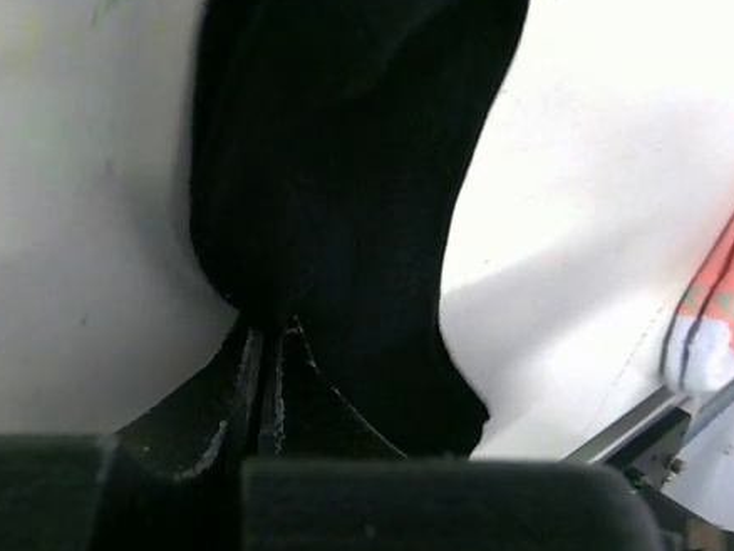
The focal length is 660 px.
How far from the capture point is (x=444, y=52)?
6.17 inches

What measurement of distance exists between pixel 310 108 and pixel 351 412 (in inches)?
2.73

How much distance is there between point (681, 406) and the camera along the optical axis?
45.8cm

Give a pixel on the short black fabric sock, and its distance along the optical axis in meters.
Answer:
(351, 96), 0.140 meters

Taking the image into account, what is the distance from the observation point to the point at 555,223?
0.237m

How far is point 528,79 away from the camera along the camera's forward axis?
0.190 meters

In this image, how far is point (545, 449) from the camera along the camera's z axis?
32.2cm

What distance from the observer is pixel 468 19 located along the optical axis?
0.157 metres

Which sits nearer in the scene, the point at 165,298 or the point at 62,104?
the point at 62,104

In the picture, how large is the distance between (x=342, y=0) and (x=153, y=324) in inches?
2.97

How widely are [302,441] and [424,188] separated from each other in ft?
0.345

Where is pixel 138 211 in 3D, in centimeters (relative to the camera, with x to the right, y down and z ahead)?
(-4.3, -1.2, 11.8)

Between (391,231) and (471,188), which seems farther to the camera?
(471,188)

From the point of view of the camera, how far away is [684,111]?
0.275m

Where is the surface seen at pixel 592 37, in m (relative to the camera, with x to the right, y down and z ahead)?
(0.068, -0.073, 0.205)

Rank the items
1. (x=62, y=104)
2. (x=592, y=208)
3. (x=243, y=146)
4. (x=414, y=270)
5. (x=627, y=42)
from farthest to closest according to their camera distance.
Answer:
(x=592, y=208) > (x=627, y=42) > (x=414, y=270) > (x=243, y=146) > (x=62, y=104)

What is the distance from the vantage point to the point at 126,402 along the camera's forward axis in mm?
134

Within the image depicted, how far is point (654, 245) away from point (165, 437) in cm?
28.4
